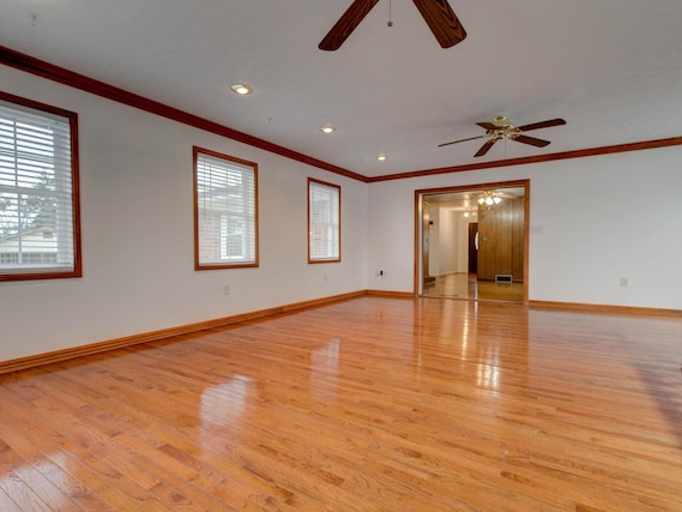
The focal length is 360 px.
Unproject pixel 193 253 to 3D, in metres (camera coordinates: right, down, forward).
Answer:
(-1.73, -0.03, 4.15)

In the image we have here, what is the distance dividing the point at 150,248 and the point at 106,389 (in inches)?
66.0

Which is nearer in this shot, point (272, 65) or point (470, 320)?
point (272, 65)

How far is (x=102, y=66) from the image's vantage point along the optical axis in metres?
2.97

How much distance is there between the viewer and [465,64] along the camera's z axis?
9.90 ft

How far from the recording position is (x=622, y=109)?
4.08m

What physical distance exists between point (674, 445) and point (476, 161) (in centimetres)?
520

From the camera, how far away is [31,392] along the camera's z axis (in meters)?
2.35

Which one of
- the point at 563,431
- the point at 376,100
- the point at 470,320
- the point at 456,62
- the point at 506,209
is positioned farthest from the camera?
the point at 506,209

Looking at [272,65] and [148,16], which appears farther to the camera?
[272,65]

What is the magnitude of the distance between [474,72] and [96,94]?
342 centimetres

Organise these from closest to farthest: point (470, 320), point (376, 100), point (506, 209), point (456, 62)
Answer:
point (456, 62) < point (376, 100) < point (470, 320) < point (506, 209)

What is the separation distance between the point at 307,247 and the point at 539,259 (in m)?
3.87

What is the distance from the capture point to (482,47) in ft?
9.08

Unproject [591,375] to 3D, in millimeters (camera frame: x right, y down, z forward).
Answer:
(1871, 897, 2754)

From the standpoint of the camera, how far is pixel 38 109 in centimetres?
292

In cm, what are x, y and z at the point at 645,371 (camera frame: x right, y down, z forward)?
(236, 89, 287)

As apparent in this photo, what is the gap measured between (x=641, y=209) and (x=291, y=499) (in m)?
6.33

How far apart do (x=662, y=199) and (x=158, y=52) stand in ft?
21.6

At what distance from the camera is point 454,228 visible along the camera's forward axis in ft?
42.3

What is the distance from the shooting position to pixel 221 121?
14.1 ft

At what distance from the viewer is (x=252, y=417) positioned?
202 cm

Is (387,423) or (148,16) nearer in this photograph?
(387,423)
